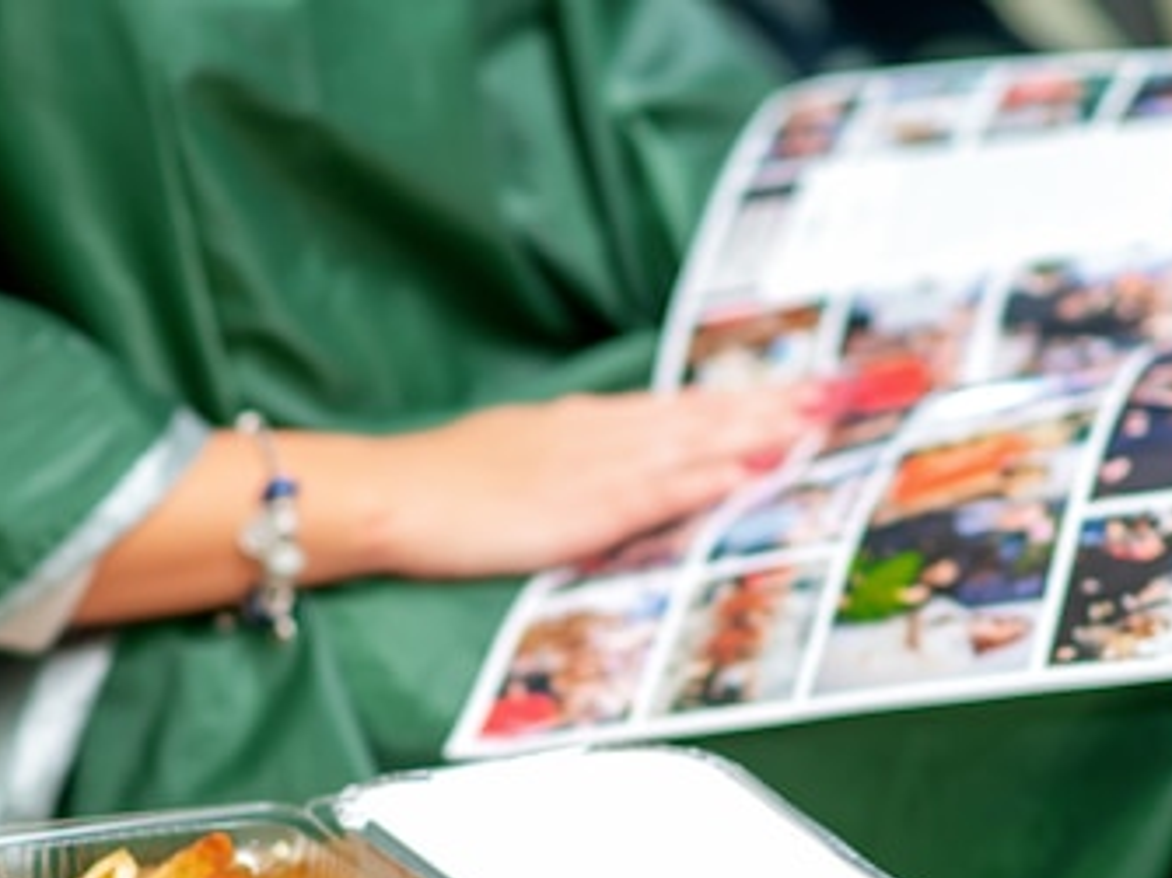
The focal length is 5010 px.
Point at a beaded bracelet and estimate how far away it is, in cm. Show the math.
Location: (274, 540)
Endpoints: (257, 414), (281, 638)
Size in pixels = √((281 - 257)² + (638 - 414)²) = 225 px
Physical size ≈ 6.3 cm
Depth = focal length · physical size / size in pixels = 5010 · 6.3 / 225 = 140.3 cm
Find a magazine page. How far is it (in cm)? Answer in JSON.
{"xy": [1016, 383], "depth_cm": 146.2}
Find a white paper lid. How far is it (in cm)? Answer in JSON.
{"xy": [638, 862], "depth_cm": 116.9}
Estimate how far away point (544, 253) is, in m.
1.611
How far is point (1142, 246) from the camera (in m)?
1.538
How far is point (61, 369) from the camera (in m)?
1.380
